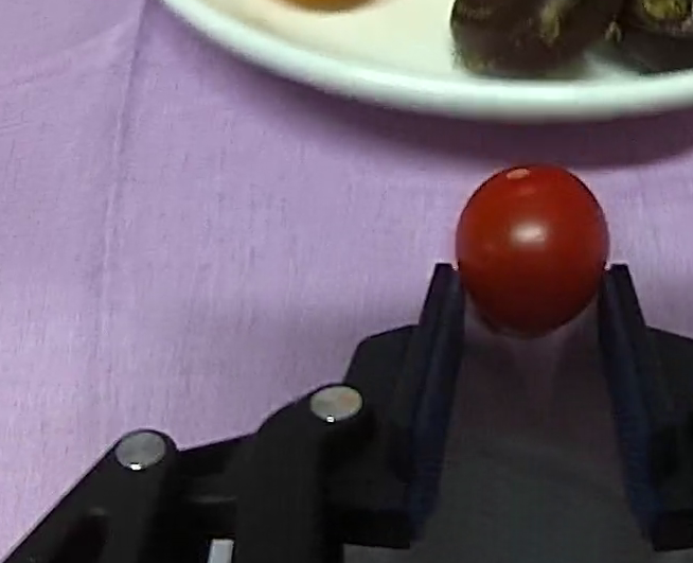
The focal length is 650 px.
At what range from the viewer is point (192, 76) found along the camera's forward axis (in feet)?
0.535

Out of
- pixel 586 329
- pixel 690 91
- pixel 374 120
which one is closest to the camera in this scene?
pixel 690 91

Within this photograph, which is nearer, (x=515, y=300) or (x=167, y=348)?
(x=515, y=300)

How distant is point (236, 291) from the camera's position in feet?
0.460

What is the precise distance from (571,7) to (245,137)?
8.2 cm

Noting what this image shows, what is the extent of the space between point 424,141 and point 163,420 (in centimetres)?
8.6

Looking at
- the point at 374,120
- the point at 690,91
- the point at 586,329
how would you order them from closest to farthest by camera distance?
1. the point at 690,91
2. the point at 586,329
3. the point at 374,120

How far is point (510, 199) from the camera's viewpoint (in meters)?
0.111

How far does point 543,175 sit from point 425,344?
39mm

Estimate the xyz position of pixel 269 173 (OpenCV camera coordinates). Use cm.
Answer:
(-1.8, -2.4, 15.0)

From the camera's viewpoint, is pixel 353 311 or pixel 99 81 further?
pixel 99 81

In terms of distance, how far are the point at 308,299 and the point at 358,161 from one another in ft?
0.113

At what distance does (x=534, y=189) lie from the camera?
4.35 inches

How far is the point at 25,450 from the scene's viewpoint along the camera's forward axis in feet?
0.438

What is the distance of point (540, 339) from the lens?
0.419 feet

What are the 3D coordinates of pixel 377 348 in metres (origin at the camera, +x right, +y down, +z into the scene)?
(0.005, 0.011, 0.104)

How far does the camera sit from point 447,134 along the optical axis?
0.147 m

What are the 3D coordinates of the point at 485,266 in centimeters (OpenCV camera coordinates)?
(2.4, -0.2, 11.2)

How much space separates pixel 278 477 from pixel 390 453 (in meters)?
0.015

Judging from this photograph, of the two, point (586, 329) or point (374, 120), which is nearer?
point (586, 329)

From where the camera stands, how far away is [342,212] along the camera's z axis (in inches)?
5.67

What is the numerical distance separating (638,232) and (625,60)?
39mm

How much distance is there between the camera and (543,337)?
0.419ft
